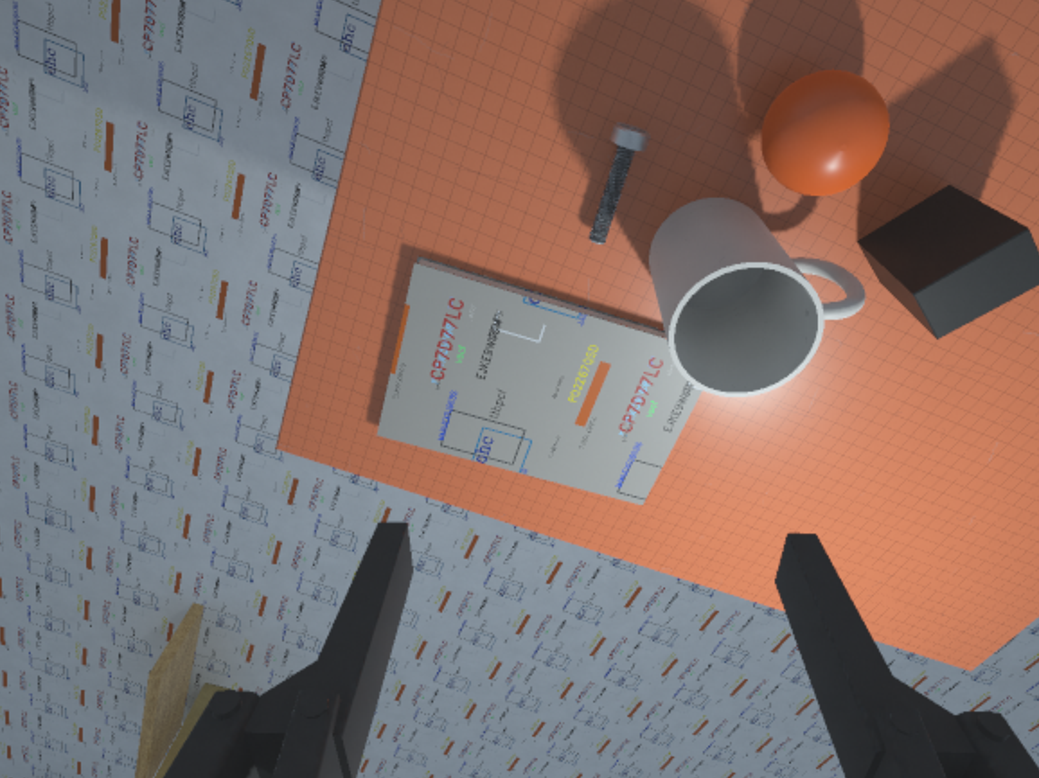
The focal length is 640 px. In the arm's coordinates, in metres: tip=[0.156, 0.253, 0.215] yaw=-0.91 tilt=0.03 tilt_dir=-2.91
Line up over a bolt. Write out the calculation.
Bolt: pixel (617, 176)
Spot straight below the gripper: (585, 193)
Gap right in the picture ≈ 0.019 m
Gap up in the picture ≈ 0.016 m
Picture right, in the arm's axes = (cos(yaw), sin(yaw)) = (cos(-0.91), sin(-0.91)) = (0.614, -0.790)
Picture up, in the arm's axes = (-sin(yaw), cos(yaw)) = (0.790, 0.614)
Move = gap right * picture right + gap up * picture up = 0.019 * (0.614, -0.790) + 0.016 * (0.790, 0.614) = (0.024, -0.005) m
New position = tip + move = (0.156, 0.253) + (0.024, -0.005) = (0.180, 0.248) m
Distance to move = sqrt(0.024^2 + (-0.005)^2) = 0.025 m
Lined up already (within 0.02 m)? 0.025 >= 0.02, so no
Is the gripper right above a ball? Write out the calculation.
Ball: pixel (824, 132)
Spot straight below the gripper: (585, 193)
Gap right in the picture ≈ 0.121 m
Gap up in the picture ≈ 0.054 m
Picture right, in the arm's axes = (cos(yaw), sin(yaw)) = (cos(-0.91), sin(-0.91)) = (0.614, -0.790)
Picture up, in the arm's axes = (-sin(yaw), cos(yaw)) = (0.790, 0.614)
Move = gap right * picture right + gap up * picture up = 0.121 * (0.614, -0.790) + 0.054 * (0.790, 0.614) = (0.117, -0.062) m
New position = tip + move = (0.156, 0.253) + (0.117, -0.062) = (0.273, 0.191) m
Distance to move = sqrt(0.117^2 + (-0.062)^2) = 0.132 m
Lined up (within 0.02 m)? 0.132 >= 0.02, so no
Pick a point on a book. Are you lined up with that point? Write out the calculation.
Book: pixel (532, 383)
Spot straight below the gripper: (585, 193)
Gap right in the picture ≈ -0.033 m
Gap up in the picture ≈ -0.139 m
Picture right, in the arm's axes = (cos(yaw), sin(yaw)) = (cos(-0.91), sin(-0.91)) = (0.614, -0.790)
Picture up, in the arm's axes = (-sin(yaw), cos(yaw)) = (0.790, 0.614)
Move = gap right * picture right + gap up * picture up = -0.033 * (0.614, -0.790) + (-0.139) * (0.790, 0.614) = (-0.130, -0.059) m
New position = tip + move = (0.156, 0.253) + (-0.130, -0.059) = (0.026, 0.194) m
Distance to move = sqrt((-0.130)^2 + (-0.059)^2) = 0.143 m
Lined up (within 0.02 m)? 0.143 >= 0.02, so no
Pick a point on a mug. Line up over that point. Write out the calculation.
Mug: pixel (739, 309)
Spot straight below the gripper: (585, 193)
Gap right in the picture ≈ 0.107 m
Gap up in the picture ≈ -0.071 m
Picture right, in the arm's axes = (cos(yaw), sin(yaw)) = (cos(-0.91), sin(-0.91)) = (0.614, -0.790)
Picture up, in the arm's axes = (-sin(yaw), cos(yaw)) = (0.790, 0.614)
Move = gap right * picture right + gap up * picture up = 0.107 * (0.614, -0.790) + (-0.071) * (0.790, 0.614) = (0.010, -0.128) m
New position = tip + move = (0.156, 0.253) + (0.010, -0.128) = (0.166, 0.125) m
Distance to move = sqrt(0.010^2 + (-0.128)^2) = 0.128 m
Lined up already (within 0.02 m)? 0.128 >= 0.02, so no
